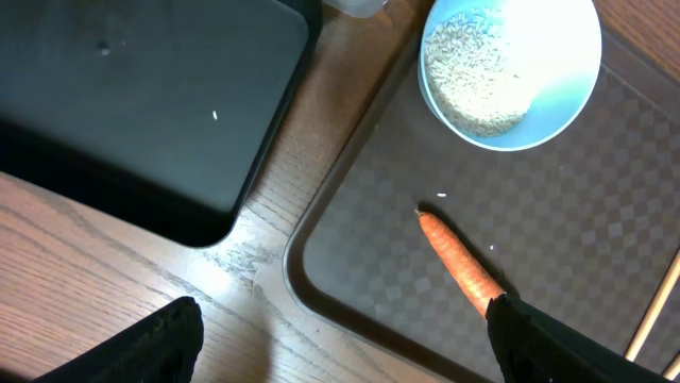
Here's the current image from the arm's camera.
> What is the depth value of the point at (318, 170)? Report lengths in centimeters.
Close to 26.8 centimetres.
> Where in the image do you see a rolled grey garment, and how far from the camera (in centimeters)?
I can't answer that: there isn't a rolled grey garment in the photo.
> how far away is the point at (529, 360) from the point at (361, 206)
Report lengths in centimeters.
Roughly 19.9 centimetres.
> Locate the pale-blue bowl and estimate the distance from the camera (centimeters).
(511, 70), 25.4 centimetres
